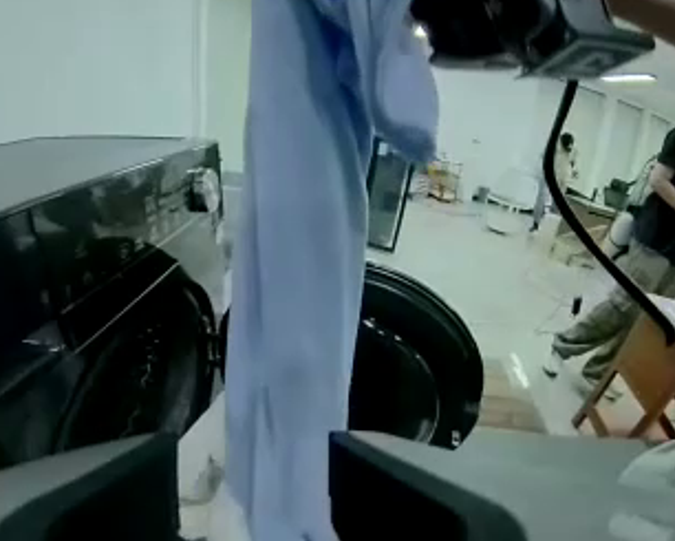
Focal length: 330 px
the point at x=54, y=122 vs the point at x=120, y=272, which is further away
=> The point at x=54, y=122.
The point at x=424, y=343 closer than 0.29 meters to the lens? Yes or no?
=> No.
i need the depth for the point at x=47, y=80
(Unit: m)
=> Roughly 0.711 meters.
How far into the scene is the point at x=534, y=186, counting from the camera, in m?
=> Roughly 5.034 meters.
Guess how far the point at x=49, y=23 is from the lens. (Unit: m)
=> Roughly 0.645 meters.
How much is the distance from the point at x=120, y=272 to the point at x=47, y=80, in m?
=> Roughly 1.021 meters.
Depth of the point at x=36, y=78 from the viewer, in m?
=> Roughly 0.665 meters.
